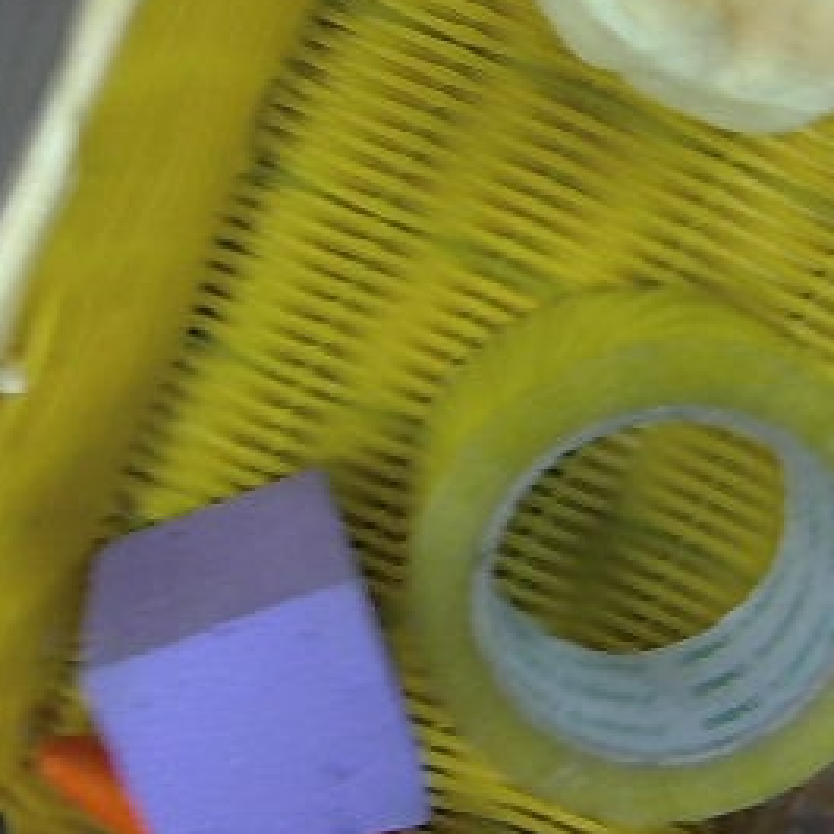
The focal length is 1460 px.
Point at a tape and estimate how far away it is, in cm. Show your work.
Pixel: (703, 725)
Edges: (629, 822), (712, 306)
Size in pixels = sqrt((712 - 629)**2 + (822 - 306)**2) = 523 px
Real size ~ 11.5 cm
Depth = focal length * real size / size in pixels = 1460 * 11.5 / 523 = 32.1 cm
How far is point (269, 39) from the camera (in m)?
0.321
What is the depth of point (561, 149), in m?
0.340
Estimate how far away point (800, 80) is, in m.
0.296
